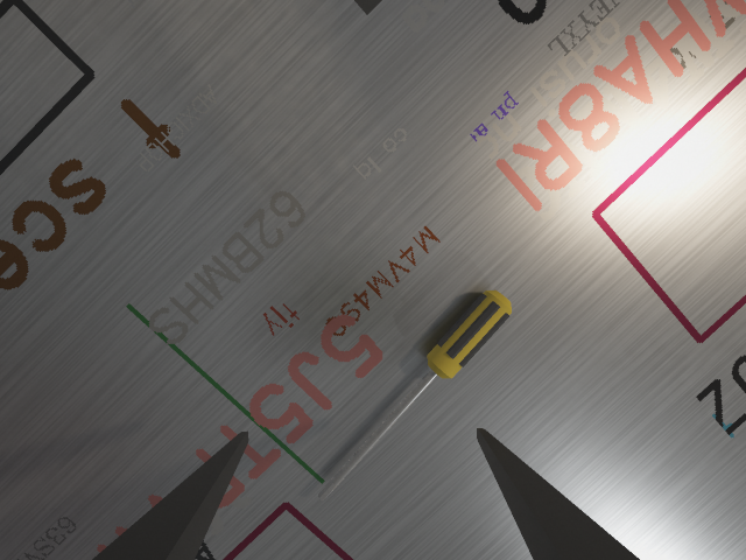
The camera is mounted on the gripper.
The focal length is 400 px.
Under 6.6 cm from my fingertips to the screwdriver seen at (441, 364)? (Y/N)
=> Y
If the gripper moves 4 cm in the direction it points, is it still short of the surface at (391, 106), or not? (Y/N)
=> Y
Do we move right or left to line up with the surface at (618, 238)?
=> Right
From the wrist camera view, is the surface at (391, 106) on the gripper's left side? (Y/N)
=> N
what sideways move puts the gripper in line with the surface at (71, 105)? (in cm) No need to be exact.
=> Left 12 cm
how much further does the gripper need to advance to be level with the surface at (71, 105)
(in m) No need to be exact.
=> 0.05 m
